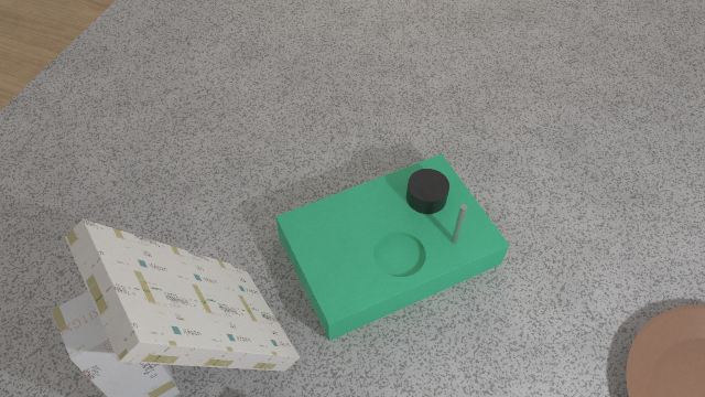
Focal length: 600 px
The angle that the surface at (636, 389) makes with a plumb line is 57°.
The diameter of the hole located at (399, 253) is 5.5cm.
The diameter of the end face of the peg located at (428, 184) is 4.5cm.
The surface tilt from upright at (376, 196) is 90°.
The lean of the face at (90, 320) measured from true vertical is 90°.
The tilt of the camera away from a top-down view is 36°.
